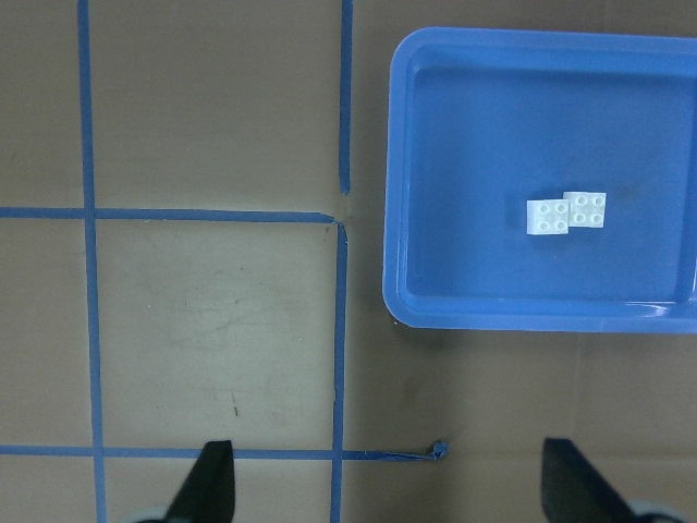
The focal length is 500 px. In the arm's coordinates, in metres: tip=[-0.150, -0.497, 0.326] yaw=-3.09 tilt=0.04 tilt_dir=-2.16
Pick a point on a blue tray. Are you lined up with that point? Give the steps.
Blue tray: at (506, 119)
Spot straight below the gripper: (357, 296)
Error right in the image ≈ 0.144 m
Error up in the image ≈ 0.165 m
Image right, in the arm's axes = (cos(yaw), sin(yaw)) = (cos(-3.09), sin(-3.09)) = (-0.999, -0.052)
Image up, in the arm's axes = (-sin(yaw), cos(yaw)) = (0.052, -0.999)
Move = error right × image right + error up × image up = 0.144 × (-0.999, -0.052) + 0.165 × (0.052, -0.999) = (-0.135, -0.172) m
Target = tip + move = (-0.150, -0.497) + (-0.135, -0.172) = (-0.285, -0.669) m
Distance to move = √((-0.135)² + (-0.172)²) = 0.219 m
Lined up (within 0.02 m)? 0.219 ≥ 0.02, so no
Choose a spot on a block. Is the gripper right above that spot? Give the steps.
Block: at (548, 215)
Spot straight below the gripper: (357, 296)
Error right in the image ≈ 0.176 m
Error up in the image ≈ 0.074 m
Image right, in the arm's axes = (cos(yaw), sin(yaw)) = (cos(-3.09), sin(-3.09)) = (-0.999, -0.052)
Image up, in the arm's axes = (-sin(yaw), cos(yaw)) = (0.052, -0.999)
Move = error right × image right + error up × image up = 0.176 × (-0.999, -0.052) + 0.074 × (0.052, -0.999) = (-0.172, -0.083) m
Target = tip + move = (-0.150, -0.497) + (-0.172, -0.083) = (-0.322, -0.580) m
Distance to move = √((-0.172)² + (-0.083)²) = 0.191 m
Lined up (within 0.02 m)? 0.191 ≥ 0.02, so no
